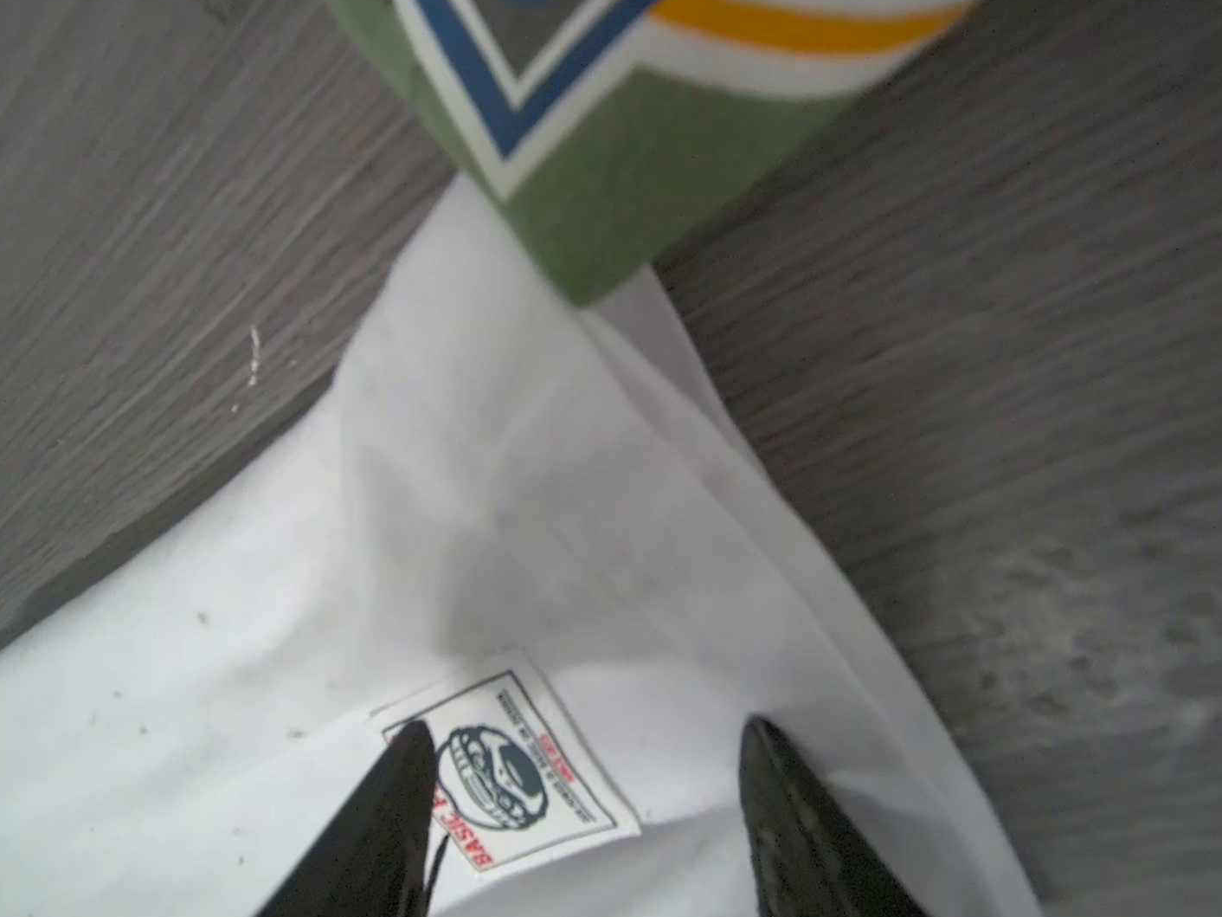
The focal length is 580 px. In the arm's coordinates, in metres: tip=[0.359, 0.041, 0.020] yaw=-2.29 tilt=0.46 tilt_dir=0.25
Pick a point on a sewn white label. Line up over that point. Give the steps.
Sewn white label: at (528, 805)
Going straight down, the gripper lands at: (620, 732)
Offset right in the picture ≈ -0.018 m
Offset up in the picture ≈ -0.019 m
Picture right, in the arm's axes = (cos(yaw), sin(yaw)) = (cos(-2.29), sin(-2.29)) = (-0.659, -0.752)
Picture up, in the arm's axes = (-sin(yaw), cos(yaw)) = (0.752, -0.659)
Move = offset right × picture right + offset up × picture up = -0.018 × (-0.659, -0.752) + (-0.019) × (0.752, -0.659) = (-0.002, 0.026) m
New position = tip + move = (0.359, 0.041) + (-0.002, 0.026) = (0.357, 0.067) m
Length of the move = √((-0.002)² + 0.026²) = 0.026 m
Lined up to begin with (within 0.02 m)? 0.026 ≥ 0.02, so no
